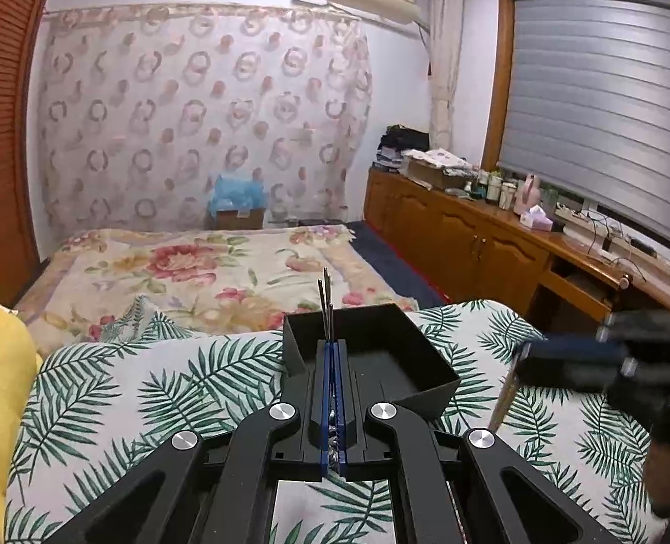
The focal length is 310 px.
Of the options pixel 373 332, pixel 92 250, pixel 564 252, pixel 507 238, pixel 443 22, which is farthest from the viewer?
pixel 443 22

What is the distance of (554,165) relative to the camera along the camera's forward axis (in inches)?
55.21

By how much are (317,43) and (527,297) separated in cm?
198.0

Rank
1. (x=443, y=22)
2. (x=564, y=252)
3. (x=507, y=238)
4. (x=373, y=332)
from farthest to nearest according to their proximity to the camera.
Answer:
(x=443, y=22) → (x=507, y=238) → (x=564, y=252) → (x=373, y=332)

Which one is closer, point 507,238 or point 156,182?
point 507,238

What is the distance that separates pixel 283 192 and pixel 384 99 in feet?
3.387

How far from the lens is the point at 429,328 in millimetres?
405

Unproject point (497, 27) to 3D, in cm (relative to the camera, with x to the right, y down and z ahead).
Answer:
(110.0, -163.7, 139.7)

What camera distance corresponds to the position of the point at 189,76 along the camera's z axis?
1492 millimetres

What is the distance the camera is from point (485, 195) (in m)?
1.727

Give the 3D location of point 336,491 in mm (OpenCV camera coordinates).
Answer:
(2, 168, 197)

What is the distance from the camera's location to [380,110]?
209.6 cm

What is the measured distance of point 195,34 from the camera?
1.365m

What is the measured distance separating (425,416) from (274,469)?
229mm

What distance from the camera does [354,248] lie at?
1.383 metres

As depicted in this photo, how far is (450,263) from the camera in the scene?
1655 mm

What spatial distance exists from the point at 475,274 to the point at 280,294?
103.9 centimetres

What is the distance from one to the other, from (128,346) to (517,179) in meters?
2.088

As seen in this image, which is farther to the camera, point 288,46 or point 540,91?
point 288,46

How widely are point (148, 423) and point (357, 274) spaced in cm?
99.4

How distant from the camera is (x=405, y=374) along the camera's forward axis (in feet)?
1.053

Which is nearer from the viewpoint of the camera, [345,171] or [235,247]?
[235,247]

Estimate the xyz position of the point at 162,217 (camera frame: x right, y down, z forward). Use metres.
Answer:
(-1.133, -0.361, 1.813)
